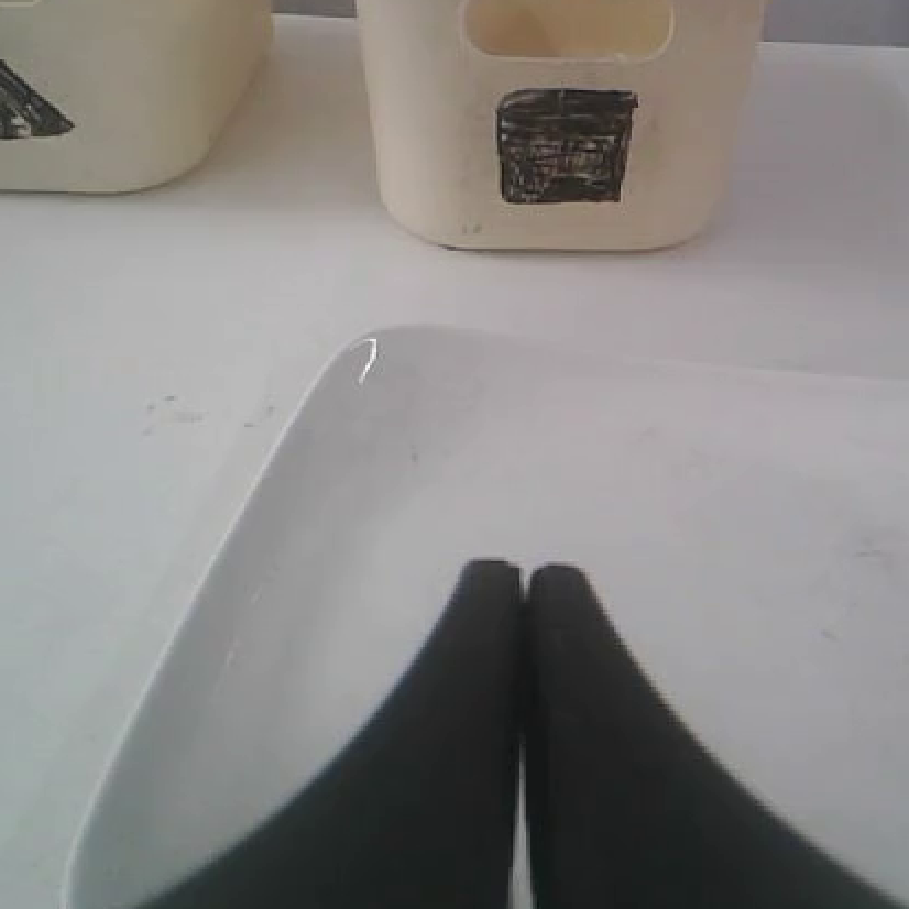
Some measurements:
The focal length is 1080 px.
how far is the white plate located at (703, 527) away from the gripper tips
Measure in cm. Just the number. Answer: 24.3
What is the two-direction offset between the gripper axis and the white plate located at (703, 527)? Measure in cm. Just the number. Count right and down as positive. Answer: (6.2, 10.8)
